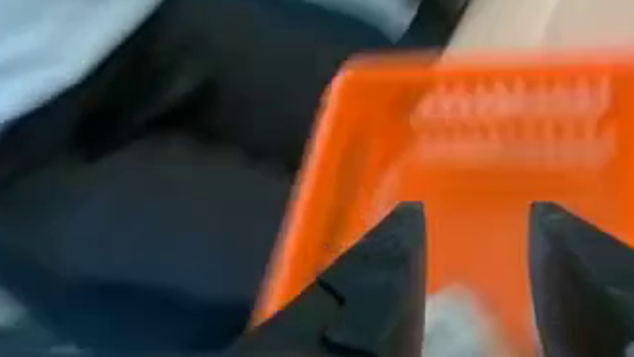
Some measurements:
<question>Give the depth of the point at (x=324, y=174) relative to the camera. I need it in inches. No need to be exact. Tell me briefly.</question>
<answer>The depth at the point at (x=324, y=174) is 8 inches.</answer>
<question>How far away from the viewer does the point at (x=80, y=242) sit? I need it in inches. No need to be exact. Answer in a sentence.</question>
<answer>The point at (x=80, y=242) lies at roughly 23 inches from the camera.</answer>
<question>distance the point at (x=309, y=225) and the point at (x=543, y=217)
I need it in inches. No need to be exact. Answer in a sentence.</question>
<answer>The estimated distance from the point at (x=543, y=217) to the point at (x=309, y=225) is 5 inches.</answer>
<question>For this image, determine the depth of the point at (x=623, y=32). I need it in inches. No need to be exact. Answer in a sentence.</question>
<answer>The point at (x=623, y=32) appears at a camera distance of 10 inches.</answer>
